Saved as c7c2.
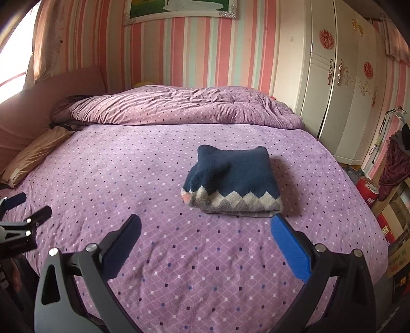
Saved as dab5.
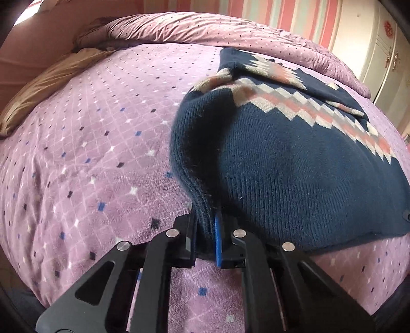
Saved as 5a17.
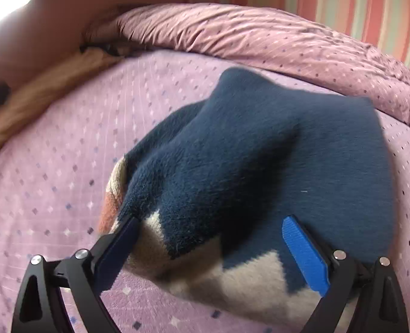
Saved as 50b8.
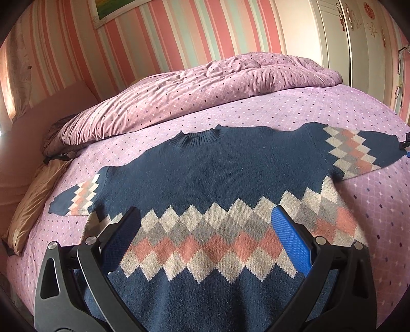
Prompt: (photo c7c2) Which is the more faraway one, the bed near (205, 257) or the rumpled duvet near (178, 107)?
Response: the rumpled duvet

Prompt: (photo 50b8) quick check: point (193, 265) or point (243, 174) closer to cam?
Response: point (193, 265)

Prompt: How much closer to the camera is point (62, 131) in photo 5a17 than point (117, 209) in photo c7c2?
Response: 0.091 meters

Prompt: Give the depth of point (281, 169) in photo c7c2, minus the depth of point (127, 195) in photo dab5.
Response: 0.474 meters

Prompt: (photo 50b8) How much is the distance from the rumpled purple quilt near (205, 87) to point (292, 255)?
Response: 0.692 meters

